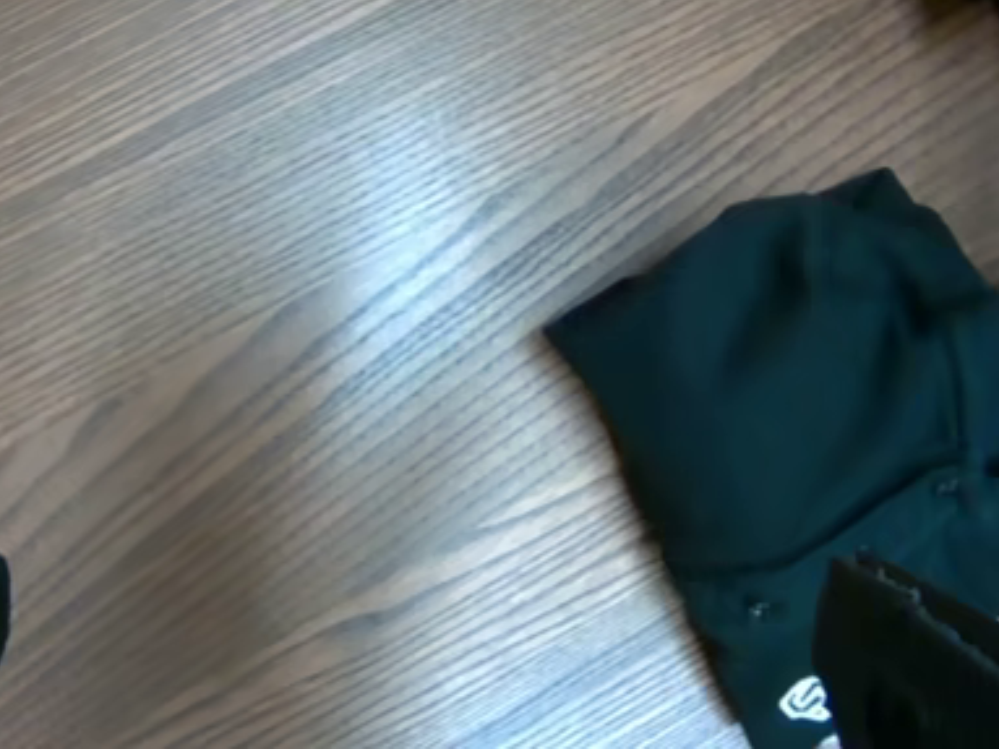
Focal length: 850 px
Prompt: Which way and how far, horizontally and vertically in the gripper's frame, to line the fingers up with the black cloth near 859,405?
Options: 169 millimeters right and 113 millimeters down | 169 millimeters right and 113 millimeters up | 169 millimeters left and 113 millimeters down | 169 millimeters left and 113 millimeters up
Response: 169 millimeters right and 113 millimeters down

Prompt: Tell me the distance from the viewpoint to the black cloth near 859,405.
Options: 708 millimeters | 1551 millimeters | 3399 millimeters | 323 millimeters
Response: 323 millimeters

